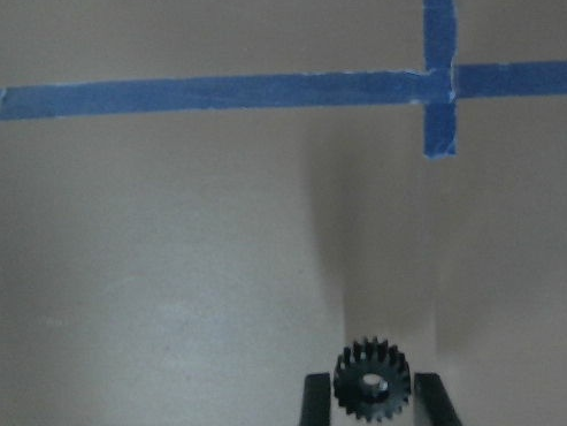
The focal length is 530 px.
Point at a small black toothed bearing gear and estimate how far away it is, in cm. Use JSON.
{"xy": [372, 381], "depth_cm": 16.3}
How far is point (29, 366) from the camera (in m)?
0.185
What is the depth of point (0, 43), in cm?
16.5
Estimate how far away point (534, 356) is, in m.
0.177
